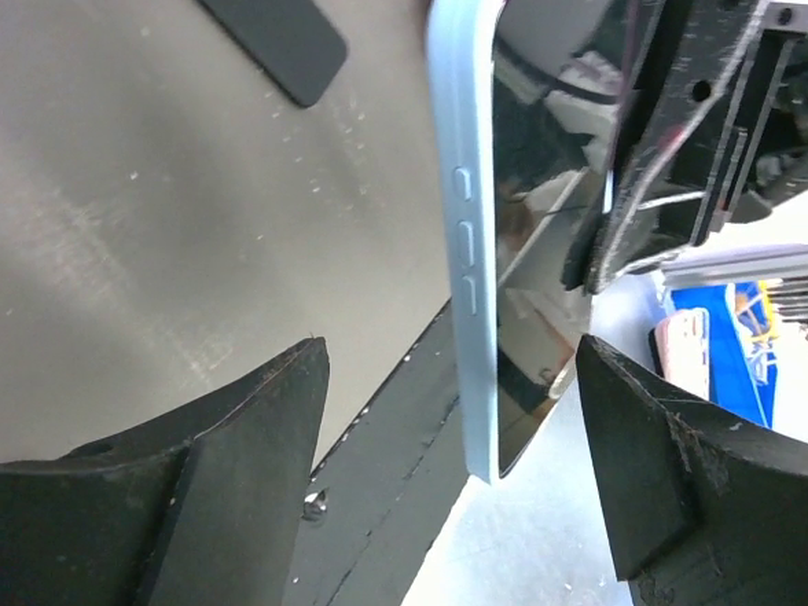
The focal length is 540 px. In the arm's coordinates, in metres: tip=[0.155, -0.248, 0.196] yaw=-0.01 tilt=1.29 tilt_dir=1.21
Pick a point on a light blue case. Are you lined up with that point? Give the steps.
Light blue case: at (469, 2)
Where the gripper would land if lowered vertically: (450, 350)
Error right in the image ≈ -0.054 m, ignoring height (the point only appears right of the landing spot because of the viewpoint)
Error up in the image ≈ 0.047 m
Image right, in the arm's axes = (cos(yaw), sin(yaw)) = (cos(-0.01), sin(-0.01)) = (1.000, -0.010)
Image up, in the arm's axes = (-sin(yaw), cos(yaw)) = (0.010, 1.000)
Move = error right * image right + error up * image up = -0.054 * (1.000, -0.010) + 0.047 * (0.010, 1.000) = (-0.054, 0.048) m
New position = tip + move = (0.155, -0.248) + (-0.054, 0.048) = (0.101, -0.200) m
Length of the move = sqrt((-0.054)^2 + 0.048^2) = 0.072 m
Lined up (within 0.02 m)? 0.072 >= 0.02, so no
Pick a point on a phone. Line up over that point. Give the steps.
Phone: at (529, 32)
Where the gripper would land if lowered vertically: (450, 350)
Error right in the image ≈ -0.038 m, ignoring height (the point only appears right of the landing spot because of the viewpoint)
Error up in the image ≈ 0.052 m
Image right, in the arm's axes = (cos(yaw), sin(yaw)) = (cos(-0.01), sin(-0.01)) = (1.000, -0.010)
Image up, in the arm's axes = (-sin(yaw), cos(yaw)) = (0.010, 1.000)
Move = error right * image right + error up * image up = -0.038 * (1.000, -0.010) + 0.052 * (0.010, 1.000) = (-0.037, 0.052) m
New position = tip + move = (0.155, -0.248) + (-0.037, 0.052) = (0.118, -0.196) m
Length of the move = sqrt((-0.037)^2 + 0.052^2) = 0.064 m
Already lined up (within 0.02 m)? 0.064 >= 0.02, so no
